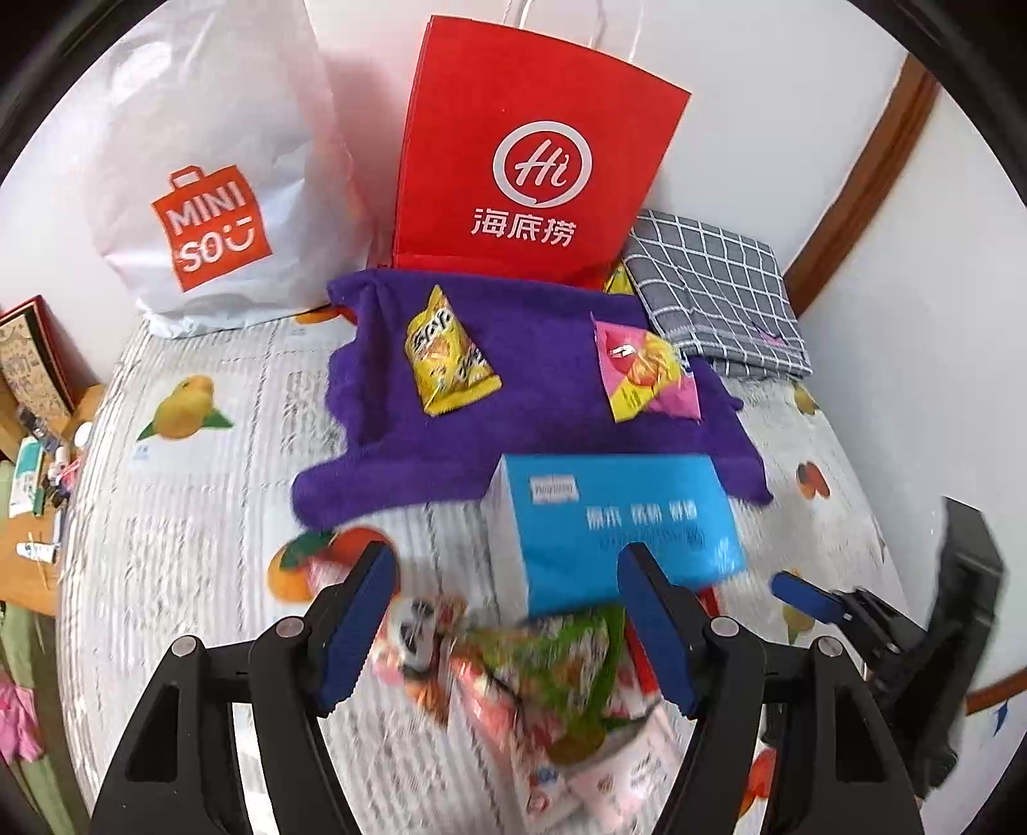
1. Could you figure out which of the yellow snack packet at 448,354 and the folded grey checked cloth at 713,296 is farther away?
folded grey checked cloth
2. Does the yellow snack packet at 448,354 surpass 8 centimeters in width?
No.
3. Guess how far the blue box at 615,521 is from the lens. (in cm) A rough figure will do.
20
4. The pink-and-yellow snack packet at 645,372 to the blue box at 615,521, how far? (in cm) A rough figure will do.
16
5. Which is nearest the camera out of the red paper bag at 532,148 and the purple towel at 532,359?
red paper bag
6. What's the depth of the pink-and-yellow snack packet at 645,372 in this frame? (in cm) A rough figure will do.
31
